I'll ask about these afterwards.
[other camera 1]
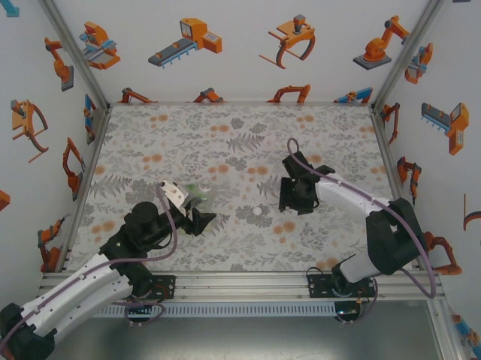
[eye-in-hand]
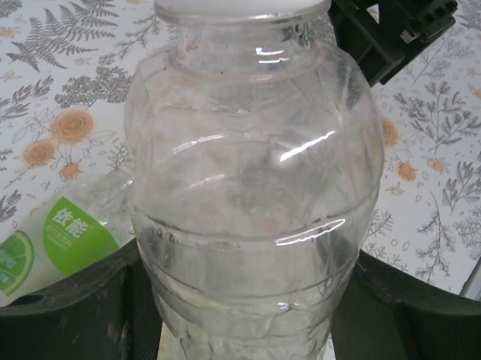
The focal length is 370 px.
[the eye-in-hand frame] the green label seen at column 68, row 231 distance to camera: 25.6 cm.
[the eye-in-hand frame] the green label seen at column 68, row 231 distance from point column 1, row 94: 22.0 cm.
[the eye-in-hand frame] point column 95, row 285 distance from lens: 8.5 cm.
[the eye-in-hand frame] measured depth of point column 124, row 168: 34.9 cm.
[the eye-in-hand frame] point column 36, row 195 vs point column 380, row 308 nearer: Point column 380, row 308.
